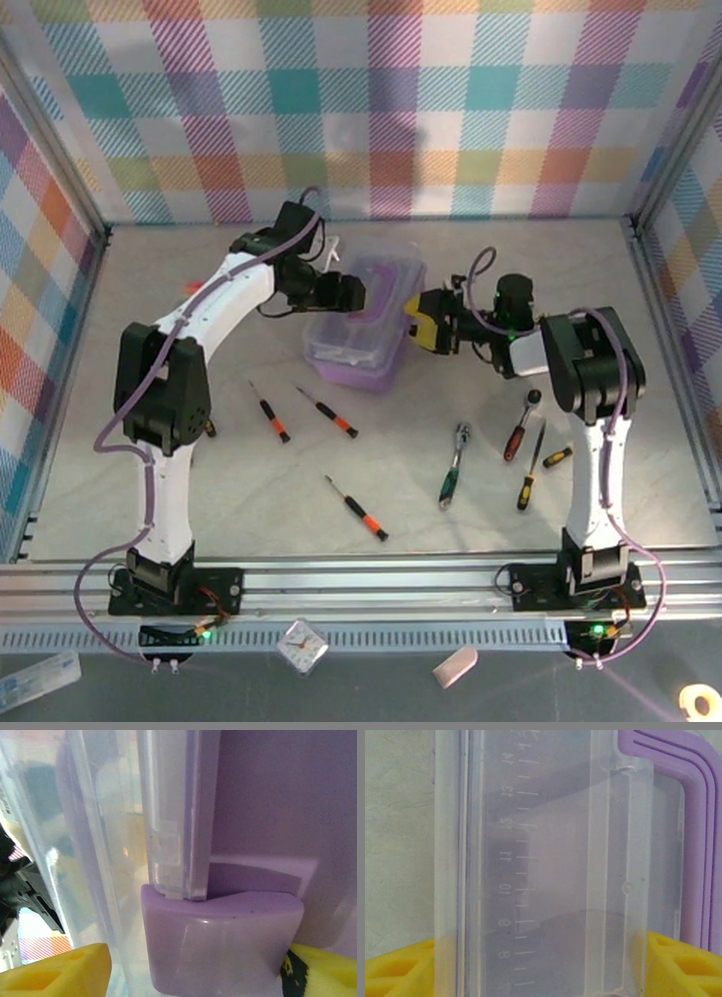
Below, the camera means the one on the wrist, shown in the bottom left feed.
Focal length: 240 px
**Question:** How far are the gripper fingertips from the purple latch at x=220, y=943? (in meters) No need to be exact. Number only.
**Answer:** 0.02

